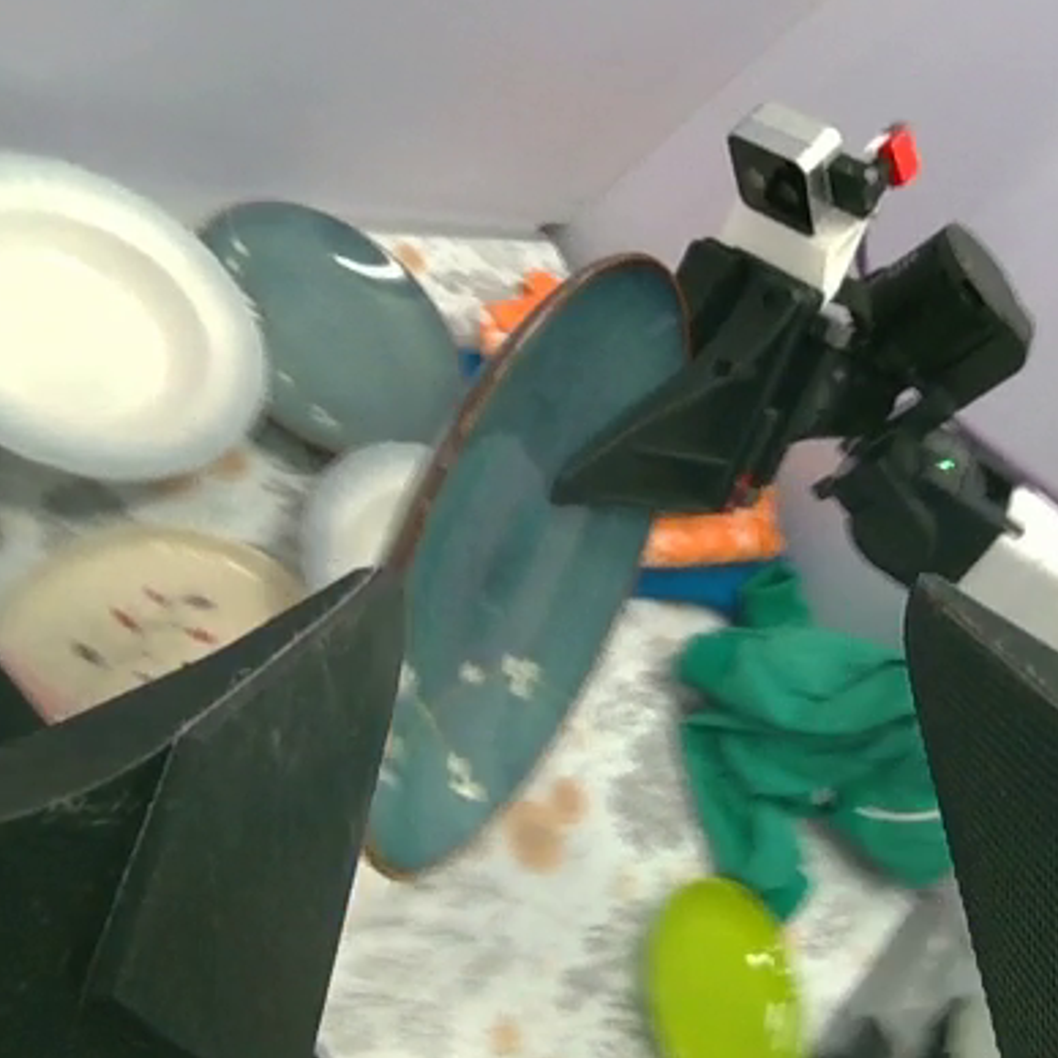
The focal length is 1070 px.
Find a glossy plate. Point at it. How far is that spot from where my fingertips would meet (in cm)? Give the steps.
Where the fingertips would meet: at (644, 592), depth ~ 14.9 cm
Glossy plate: at (522, 582), depth ~ 37.9 cm
Ahead = object depth - fingertip depth = 37.9 - 14.9 = 23.0 cm
Right of the fingertips ~ -4.5 cm
Down from the fingertips ~ 2.4 cm
Straight-line distance = sqrt(ahead**2 + right**2 + down**2) = sqrt(23.0**2 + (-4.5)**2 + 2.4**2) = 23.6 cm
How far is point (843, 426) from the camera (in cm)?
49.0
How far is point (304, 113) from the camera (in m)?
0.736
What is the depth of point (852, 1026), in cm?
79.9
